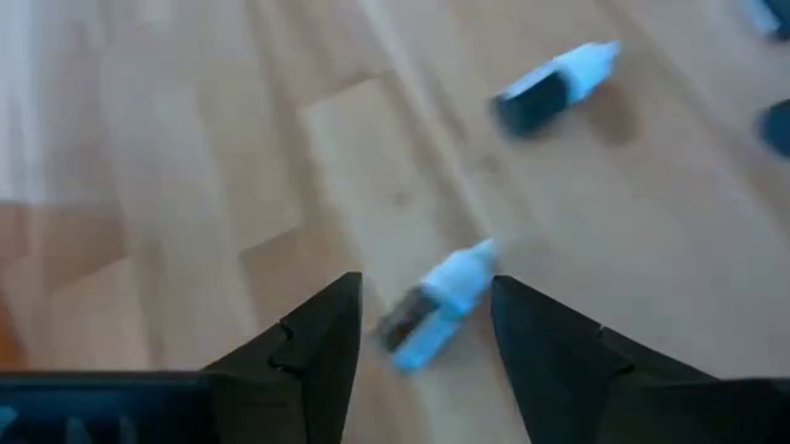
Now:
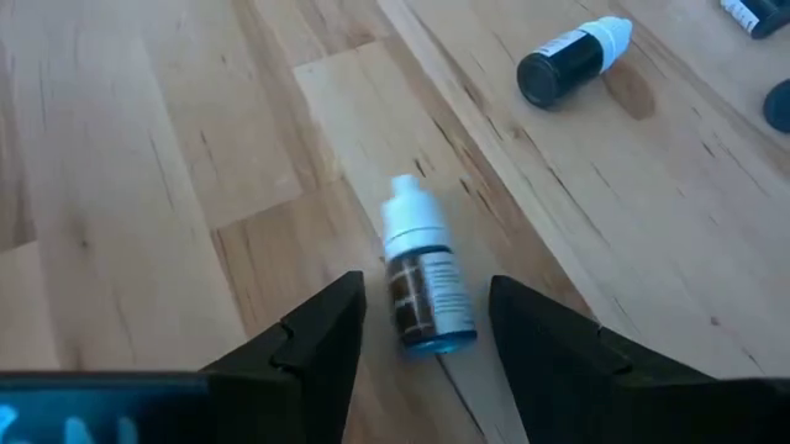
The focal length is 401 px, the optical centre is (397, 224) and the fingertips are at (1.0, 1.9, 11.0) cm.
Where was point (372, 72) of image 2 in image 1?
[367, 111]
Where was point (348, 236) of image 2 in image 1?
[341, 259]
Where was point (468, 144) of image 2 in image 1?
[446, 176]
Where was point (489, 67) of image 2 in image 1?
[478, 97]
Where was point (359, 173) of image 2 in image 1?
[353, 206]
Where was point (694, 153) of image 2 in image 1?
[670, 175]
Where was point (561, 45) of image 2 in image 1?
[526, 85]
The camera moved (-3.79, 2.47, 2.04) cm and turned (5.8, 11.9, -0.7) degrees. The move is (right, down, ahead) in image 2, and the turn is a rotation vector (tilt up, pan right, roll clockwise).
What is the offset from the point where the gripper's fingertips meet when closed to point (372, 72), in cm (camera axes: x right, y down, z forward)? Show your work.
Match in image 1: (367, 111)
Lens distortion: small
Corrected for the turn = (367, 111) rotated by (-5.8, -11.9, 0.7) degrees = (284, 150)
Parallax in x = 284 - 372 = -88 px
Pixels from centre = 284 - 397 = -113 px
Depth = (focal length × move right - pixels from centre × move ahead) / parallax = (401 × (-3.79) - (-113) × 2.04) / (-88) = (-1519.79 - (-230.52)) / (-88) = -1289.27 / (-88) = 14.7 cm
Right of the camera = (x - centre x) × depth / focal length = (372 - 397) × 14.7 / 401 = -0.9 cm
Down from the camera = (y - centre y) × depth / focal length = (72 - 224) × 14.7 / 401 = -5.6 cm
Offset = (right, down, depth) - fingertips = (-0.9, -5.6, 14.7) - (1.0, 1.9, 11.0) = (-1.9, -7.5, 3.7) cm
Between the fingers? no
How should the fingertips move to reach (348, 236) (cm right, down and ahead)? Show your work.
Match in image 1: (341, 259)
Lens distortion: small
Corrected for the turn = (341, 259) rotated by (-5.8, -11.9, 0.7) degrees = (250, 302)
Parallax in x = 250 - 348 = -98 px
Pixels from centre = 250 - 397 = -147 px
Depth = (focal length × move right - pixels from centre × move ahead) / parallax = (401 × (-3.79) - (-147) × 2.04) / (-98) = (-1519.79 - (-299.88)) / (-98) = -1219.91 / (-98) = 12.4 cm
Right of the camera = (x - centre x) × depth / focal length = (348 - 397) × 12.4 / 401 = -1.5 cm
Down from the camera = (y - centre y) × depth / focal length = (236 - 224) × 12.4 / 401 = 0.4 cm
Offset = (right, down, depth) - fingertips = (-1.5, 0.4, 12.4) - (1.0, 1.9, 11.0) = (-2.5, -1.5, 1.4) cm
Between the fingers? no
